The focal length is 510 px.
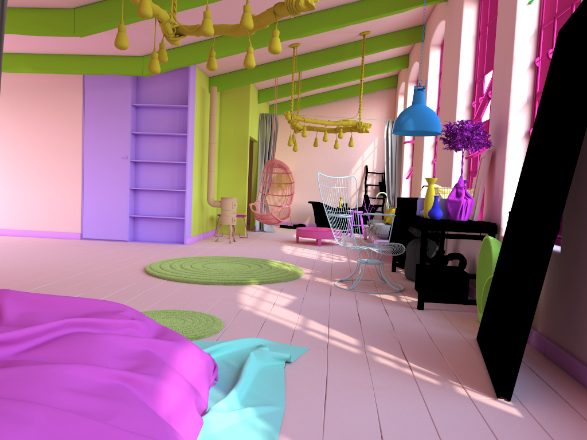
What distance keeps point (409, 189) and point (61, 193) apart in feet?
23.3

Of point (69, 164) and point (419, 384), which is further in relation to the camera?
point (69, 164)

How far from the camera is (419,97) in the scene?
5424mm

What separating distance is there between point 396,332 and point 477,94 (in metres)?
3.79

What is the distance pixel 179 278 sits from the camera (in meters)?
5.41

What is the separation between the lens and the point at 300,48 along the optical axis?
905 cm

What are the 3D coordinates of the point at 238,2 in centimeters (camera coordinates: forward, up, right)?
(646, 284, -70)

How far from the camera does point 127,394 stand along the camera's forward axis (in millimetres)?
1820

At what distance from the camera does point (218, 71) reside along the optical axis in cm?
939

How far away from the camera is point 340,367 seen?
301 centimetres

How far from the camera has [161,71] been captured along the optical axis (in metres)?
7.71

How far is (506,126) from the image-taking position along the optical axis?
449cm

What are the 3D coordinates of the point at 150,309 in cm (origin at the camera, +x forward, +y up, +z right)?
(418, -69, -118)

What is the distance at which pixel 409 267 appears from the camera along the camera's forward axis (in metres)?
6.07

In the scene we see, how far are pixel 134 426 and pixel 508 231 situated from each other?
9.35ft

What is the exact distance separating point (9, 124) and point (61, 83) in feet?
3.83

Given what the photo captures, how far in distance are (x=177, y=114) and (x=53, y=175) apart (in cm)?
239

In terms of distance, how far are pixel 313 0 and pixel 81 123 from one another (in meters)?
6.36

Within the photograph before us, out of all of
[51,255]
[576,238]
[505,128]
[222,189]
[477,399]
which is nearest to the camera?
[477,399]

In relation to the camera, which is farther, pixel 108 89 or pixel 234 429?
pixel 108 89

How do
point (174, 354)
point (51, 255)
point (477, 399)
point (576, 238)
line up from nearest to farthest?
point (174, 354), point (477, 399), point (576, 238), point (51, 255)

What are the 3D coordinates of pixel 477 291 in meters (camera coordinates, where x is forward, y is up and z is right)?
(4.34, -0.56, 1.57)

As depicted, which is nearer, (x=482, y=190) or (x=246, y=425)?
(x=246, y=425)
